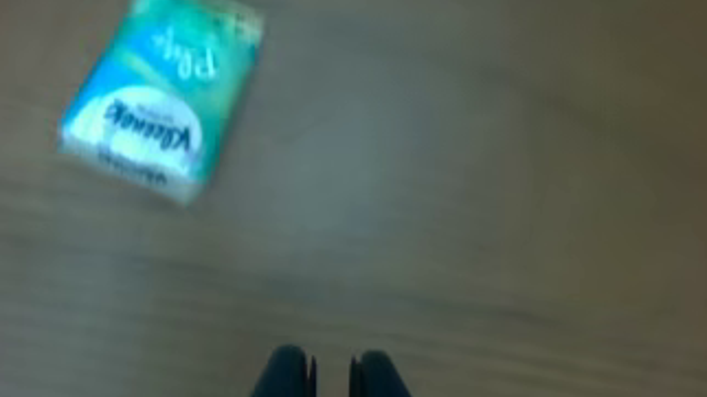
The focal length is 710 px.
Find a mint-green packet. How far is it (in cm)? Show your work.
Pixel: (148, 115)
Endpoints: (104, 56), (231, 112)
Apparent size = √((231 − 104)² + (112 − 56)²) = 139 px
Physical size ≈ 5.3 cm
Distance from the camera = focal length × physical size ÷ apparent size = 710 × 5.3 ÷ 139 = 27.1 cm
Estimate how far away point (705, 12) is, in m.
0.34
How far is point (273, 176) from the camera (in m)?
0.30
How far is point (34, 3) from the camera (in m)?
0.28
